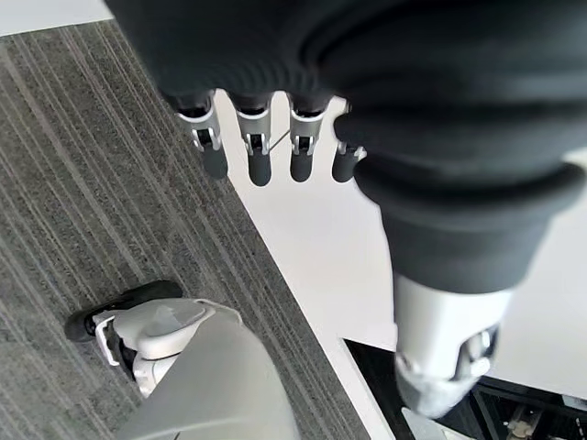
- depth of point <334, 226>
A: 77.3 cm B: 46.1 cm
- B
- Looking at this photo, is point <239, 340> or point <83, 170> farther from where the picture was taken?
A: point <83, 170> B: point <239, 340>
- A
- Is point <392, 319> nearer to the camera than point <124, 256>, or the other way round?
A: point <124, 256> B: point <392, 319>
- B
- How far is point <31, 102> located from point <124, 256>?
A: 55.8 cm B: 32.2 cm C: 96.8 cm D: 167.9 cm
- B
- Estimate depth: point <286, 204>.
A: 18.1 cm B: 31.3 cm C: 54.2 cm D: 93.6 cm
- C
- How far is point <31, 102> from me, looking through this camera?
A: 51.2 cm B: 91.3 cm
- A
